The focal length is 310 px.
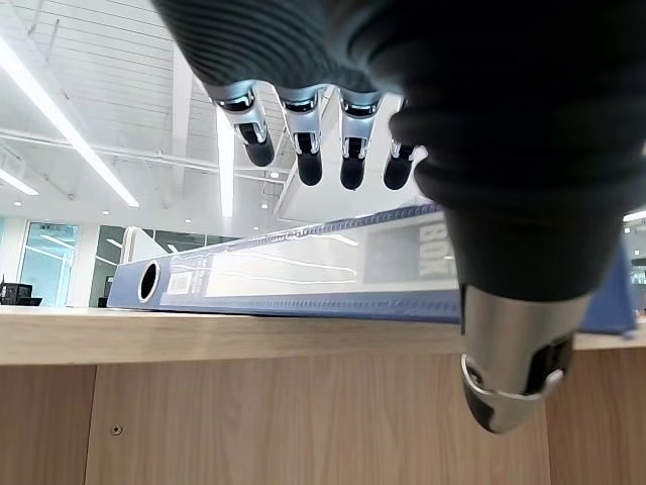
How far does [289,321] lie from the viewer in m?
0.144

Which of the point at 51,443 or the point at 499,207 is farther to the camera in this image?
the point at 51,443

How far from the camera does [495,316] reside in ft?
0.229

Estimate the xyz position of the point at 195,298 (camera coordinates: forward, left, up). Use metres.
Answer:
(0.161, 0.069, -0.019)

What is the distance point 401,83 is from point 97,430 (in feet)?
1.525

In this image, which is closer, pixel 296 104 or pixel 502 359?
pixel 502 359

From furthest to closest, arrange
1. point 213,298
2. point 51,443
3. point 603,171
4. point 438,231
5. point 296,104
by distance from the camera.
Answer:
1. point 51,443
2. point 213,298
3. point 296,104
4. point 438,231
5. point 603,171

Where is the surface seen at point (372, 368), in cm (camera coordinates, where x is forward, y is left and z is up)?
(42.3, -5.8, -14.4)

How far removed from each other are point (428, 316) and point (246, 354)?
88 mm

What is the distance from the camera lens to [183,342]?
135mm

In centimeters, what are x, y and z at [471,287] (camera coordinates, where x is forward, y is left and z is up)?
(7.0, -3.2, -0.6)

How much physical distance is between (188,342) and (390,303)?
9.1 centimetres

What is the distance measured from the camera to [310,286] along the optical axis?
120 millimetres

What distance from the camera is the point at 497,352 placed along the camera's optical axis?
0.073 meters

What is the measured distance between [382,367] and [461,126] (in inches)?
16.18

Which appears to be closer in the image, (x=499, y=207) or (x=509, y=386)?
(x=499, y=207)

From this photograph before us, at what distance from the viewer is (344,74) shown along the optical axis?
0.082m

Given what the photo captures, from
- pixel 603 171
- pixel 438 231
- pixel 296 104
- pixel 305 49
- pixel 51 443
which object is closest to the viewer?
pixel 603 171

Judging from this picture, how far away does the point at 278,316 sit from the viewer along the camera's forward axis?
14.2 centimetres

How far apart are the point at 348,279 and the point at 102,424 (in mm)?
405

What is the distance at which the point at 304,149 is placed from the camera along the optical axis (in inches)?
6.23

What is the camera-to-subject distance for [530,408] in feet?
0.261
